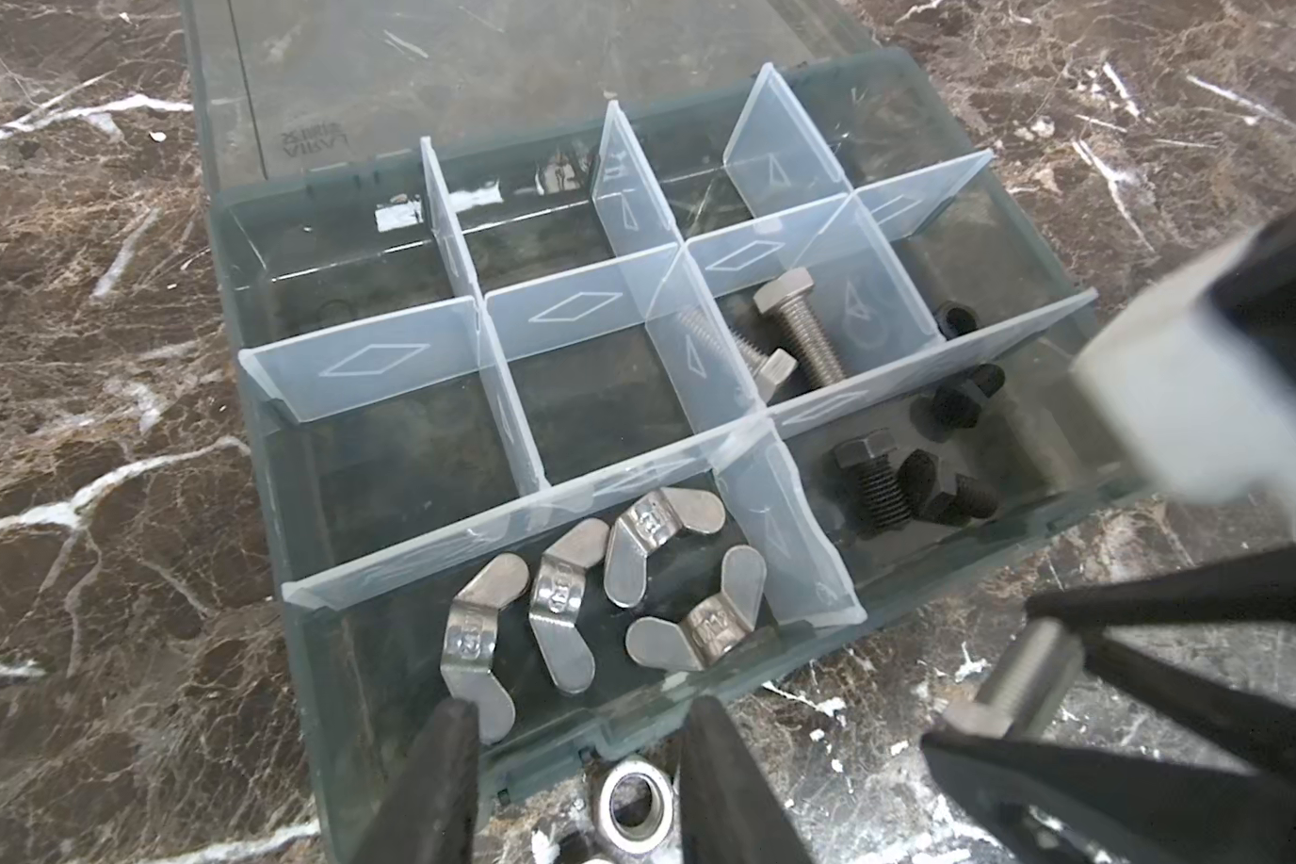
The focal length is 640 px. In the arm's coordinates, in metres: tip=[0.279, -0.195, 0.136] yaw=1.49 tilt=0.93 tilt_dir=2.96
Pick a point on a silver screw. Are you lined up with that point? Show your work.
Silver screw: pixel (783, 301)
Spot straight below the gripper: (524, 726)
Error right in the image ≈ 0.102 m
Error up in the image ≈ 0.145 m
Image right, in the arm's axes = (cos(yaw), sin(yaw)) = (cos(1.49), sin(1.49)) = (0.081, 0.997)
Image up, in the arm's axes = (-sin(yaw), cos(yaw)) = (-0.997, 0.081)
Move = error right × image right + error up × image up = 0.102 × (0.081, 0.997) + 0.145 × (-0.997, 0.081) = (-0.136, 0.113) m
Goal = tip + move = (0.279, -0.195) + (-0.136, 0.113) = (0.143, -0.082) m
Distance to move = √((-0.136)² + 0.113²) = 0.177 m
Lined up (within 0.02 m)? 0.177 ≥ 0.02, so no
